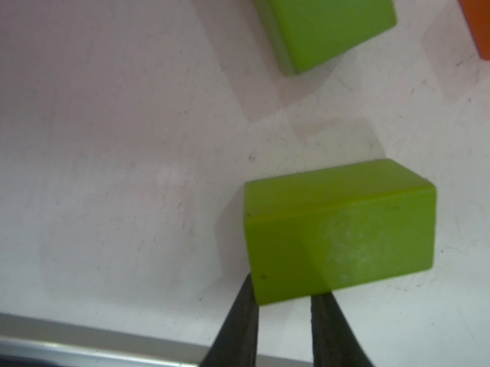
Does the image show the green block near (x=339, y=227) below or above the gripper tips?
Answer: Above.
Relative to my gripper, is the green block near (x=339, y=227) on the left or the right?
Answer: Right.
